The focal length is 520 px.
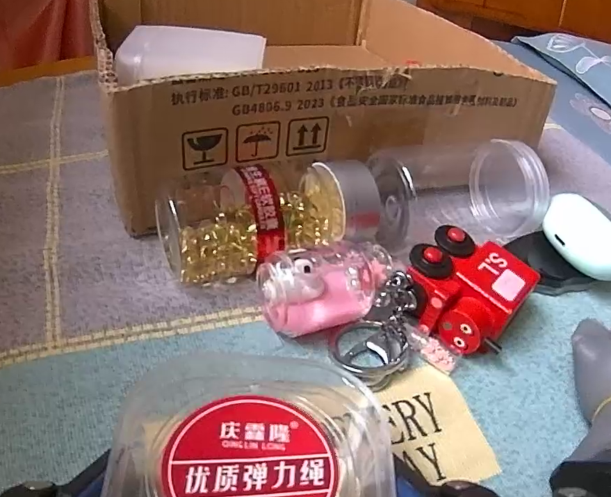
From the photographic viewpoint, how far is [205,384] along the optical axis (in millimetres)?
127

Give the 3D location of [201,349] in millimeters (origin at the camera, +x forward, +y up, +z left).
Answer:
(192, -38, 39)

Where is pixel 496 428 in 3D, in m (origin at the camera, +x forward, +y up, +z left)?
(0.180, -0.065, -0.074)

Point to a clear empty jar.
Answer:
(466,190)

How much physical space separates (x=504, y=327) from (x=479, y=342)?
1.8cm

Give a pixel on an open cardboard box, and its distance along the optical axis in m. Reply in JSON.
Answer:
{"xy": [327, 106], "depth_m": 0.229}

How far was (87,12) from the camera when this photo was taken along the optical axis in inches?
26.93

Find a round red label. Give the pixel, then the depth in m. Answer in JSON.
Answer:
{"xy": [251, 468], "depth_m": 0.112}

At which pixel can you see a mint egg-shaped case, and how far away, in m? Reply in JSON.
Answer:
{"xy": [588, 245], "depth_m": 0.233}

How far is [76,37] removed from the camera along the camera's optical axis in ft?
2.272

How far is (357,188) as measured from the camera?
221 mm

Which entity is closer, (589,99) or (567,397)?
(567,397)

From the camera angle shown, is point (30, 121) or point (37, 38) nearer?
point (30, 121)

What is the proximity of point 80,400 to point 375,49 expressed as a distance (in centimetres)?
40.5

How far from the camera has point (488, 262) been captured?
21.0cm

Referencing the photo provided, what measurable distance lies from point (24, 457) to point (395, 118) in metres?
0.216

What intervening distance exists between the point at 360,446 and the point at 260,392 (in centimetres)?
2.9

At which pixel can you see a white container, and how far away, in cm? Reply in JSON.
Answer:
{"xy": [188, 54], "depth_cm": 27.2}

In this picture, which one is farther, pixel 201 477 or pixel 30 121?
pixel 30 121

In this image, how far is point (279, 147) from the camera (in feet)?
0.761

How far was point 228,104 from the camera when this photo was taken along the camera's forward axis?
8.18 inches

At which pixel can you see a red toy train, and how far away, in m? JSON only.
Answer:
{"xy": [470, 294], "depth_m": 0.201}

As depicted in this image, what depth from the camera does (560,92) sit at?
2.906ft
